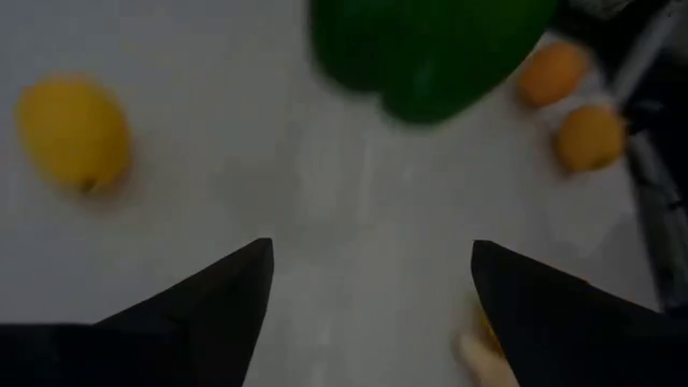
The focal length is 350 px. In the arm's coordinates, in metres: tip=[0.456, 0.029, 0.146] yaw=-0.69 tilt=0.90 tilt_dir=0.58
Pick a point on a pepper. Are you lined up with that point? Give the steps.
Pepper: at (431, 48)
Going straight down, the gripper lands at: (288, 324)
Error right in the picture ≈ -0.003 m
Error up in the picture ≈ 0.041 m
Picture right, in the arm's axes = (cos(yaw), sin(yaw)) = (cos(-0.69), sin(-0.69)) = (0.771, -0.637)
Picture up, in the arm's axes = (-sin(yaw), cos(yaw)) = (0.637, 0.771)
Move = error right × picture right + error up × picture up = -0.003 × (0.771, -0.637) + 0.041 × (0.637, 0.771) = (0.024, 0.034) m
Target = tip + move = (0.456, 0.029) + (0.024, 0.034) = (0.480, 0.063) m
Distance to move = √(0.024² + 0.034²) = 0.042 m
Lined up (within 0.02 m)? 0.042 ≥ 0.02, so no
